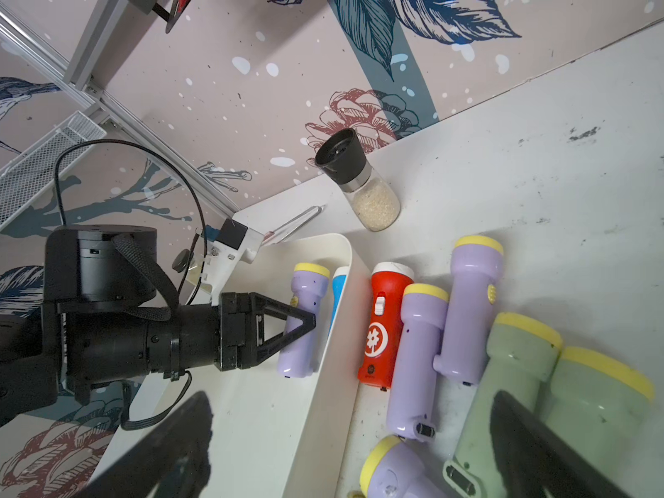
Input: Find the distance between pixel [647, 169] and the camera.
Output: About 23.2cm.
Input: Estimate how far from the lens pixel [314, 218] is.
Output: About 53.9cm.
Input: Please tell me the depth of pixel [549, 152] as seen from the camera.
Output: About 30.3cm.
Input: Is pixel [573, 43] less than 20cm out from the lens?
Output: Nope.
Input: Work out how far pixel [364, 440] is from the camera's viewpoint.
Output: About 26.2cm.
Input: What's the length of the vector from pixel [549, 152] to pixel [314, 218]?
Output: About 37.1cm.
